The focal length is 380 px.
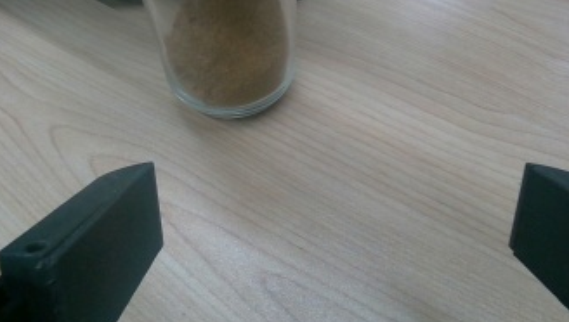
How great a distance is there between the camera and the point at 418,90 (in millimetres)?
144

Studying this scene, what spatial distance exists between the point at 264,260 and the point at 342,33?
11.2cm

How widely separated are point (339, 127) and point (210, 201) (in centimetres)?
5.1

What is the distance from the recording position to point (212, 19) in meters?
0.103

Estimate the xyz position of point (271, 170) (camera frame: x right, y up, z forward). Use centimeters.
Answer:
(-0.4, -0.3, 12.0)

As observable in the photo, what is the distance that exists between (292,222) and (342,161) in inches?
1.09

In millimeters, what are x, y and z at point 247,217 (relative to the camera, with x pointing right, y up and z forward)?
(-11, -16, 109)

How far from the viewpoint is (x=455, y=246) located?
10.3 cm

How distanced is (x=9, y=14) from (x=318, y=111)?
150 mm

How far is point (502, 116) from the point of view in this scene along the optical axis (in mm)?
135

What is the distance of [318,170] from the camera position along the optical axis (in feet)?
0.393

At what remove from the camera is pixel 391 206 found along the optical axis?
111mm

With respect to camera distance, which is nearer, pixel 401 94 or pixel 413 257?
pixel 413 257

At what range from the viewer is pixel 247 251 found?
0.337 ft

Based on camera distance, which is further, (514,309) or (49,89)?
(49,89)

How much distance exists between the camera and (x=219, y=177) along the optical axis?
0.387 feet
